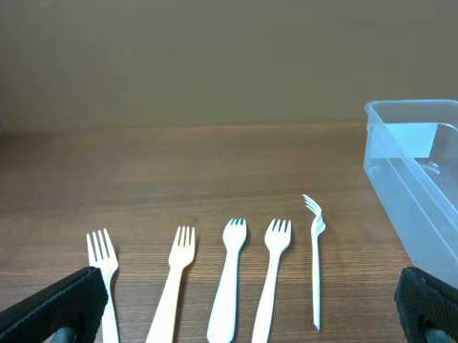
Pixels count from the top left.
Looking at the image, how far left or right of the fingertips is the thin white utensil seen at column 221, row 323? 1.0 in to the left
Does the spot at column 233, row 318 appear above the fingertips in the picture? no
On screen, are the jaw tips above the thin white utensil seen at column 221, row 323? yes
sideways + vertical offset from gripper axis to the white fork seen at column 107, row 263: 6.0 in to the left, then 6.1 in down
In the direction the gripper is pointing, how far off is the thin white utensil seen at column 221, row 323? 4.2 in
